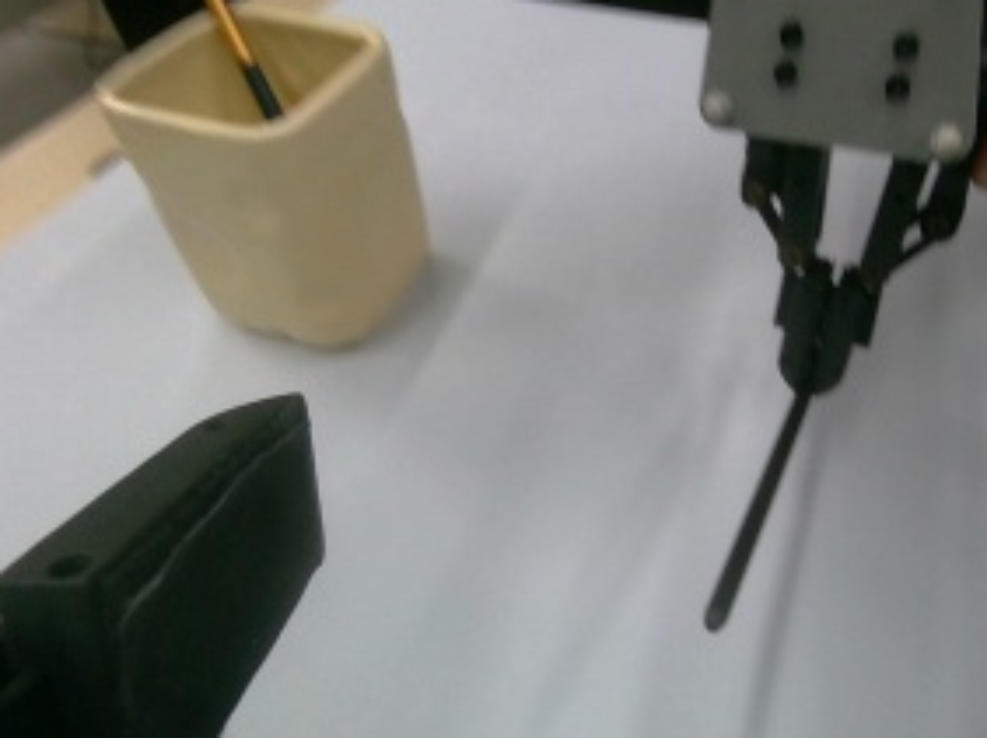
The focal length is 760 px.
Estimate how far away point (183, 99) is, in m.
0.29
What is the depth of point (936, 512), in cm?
28.3
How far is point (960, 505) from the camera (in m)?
0.28
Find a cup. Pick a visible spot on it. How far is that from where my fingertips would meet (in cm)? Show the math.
Where the fingertips would meet: at (660, 422), depth ≈ 11.4 cm
Cup: at (288, 204), depth ≈ 27.0 cm
Ahead = object depth - fingertip depth = 27.0 - 11.4 = 15.6 cm
Right of the fingertips ≈ -11.9 cm
Down from the fingertips ≈ -6.7 cm
Straight-line distance = √(ahead² + right² + down²) = √(15.6² + (-11.9)² + (-6.7)²) = 20.7 cm
